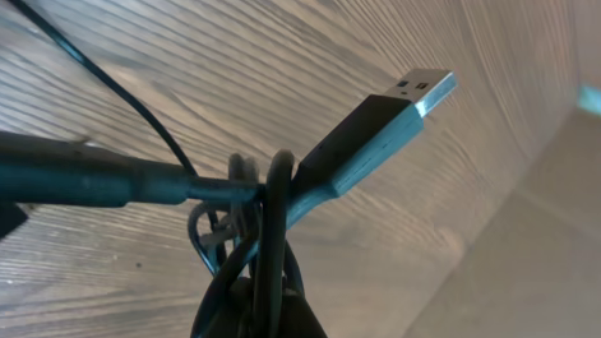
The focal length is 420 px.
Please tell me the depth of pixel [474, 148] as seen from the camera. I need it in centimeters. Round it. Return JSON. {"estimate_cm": 65}
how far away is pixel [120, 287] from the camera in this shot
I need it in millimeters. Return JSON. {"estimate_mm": 326}
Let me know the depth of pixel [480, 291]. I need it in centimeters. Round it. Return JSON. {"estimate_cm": 90}
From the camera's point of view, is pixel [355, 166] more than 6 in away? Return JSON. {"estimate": false}
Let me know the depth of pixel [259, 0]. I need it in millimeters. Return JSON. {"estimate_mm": 272}
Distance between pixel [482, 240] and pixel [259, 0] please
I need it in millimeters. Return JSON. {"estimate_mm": 819}
